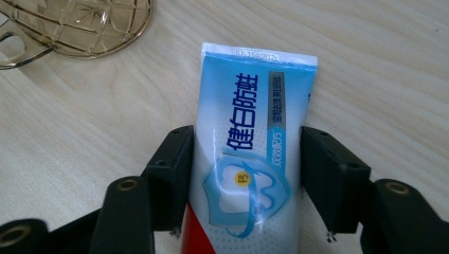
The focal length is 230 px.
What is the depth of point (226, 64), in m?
0.114
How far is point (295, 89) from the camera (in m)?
0.110
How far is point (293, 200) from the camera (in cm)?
8.0
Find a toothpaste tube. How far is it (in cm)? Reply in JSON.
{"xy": [257, 80], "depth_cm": 11.1}
